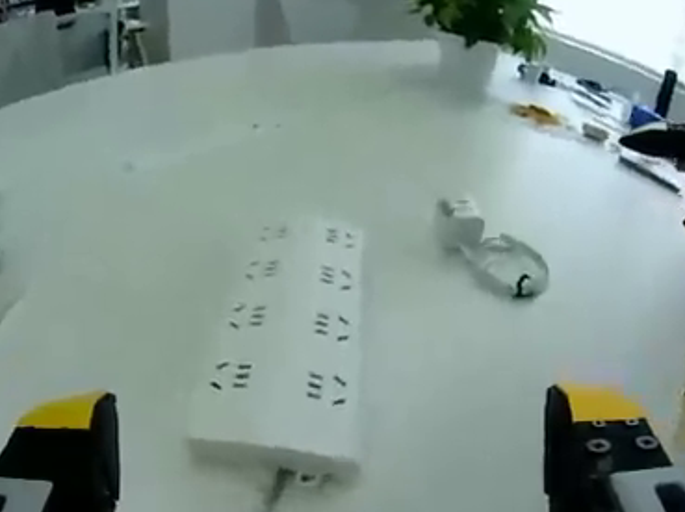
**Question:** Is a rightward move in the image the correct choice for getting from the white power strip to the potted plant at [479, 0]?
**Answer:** yes

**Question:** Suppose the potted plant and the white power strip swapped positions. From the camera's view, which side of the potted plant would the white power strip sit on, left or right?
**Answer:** right

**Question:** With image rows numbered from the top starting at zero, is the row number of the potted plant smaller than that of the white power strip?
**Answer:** yes

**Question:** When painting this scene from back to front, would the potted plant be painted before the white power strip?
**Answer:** yes

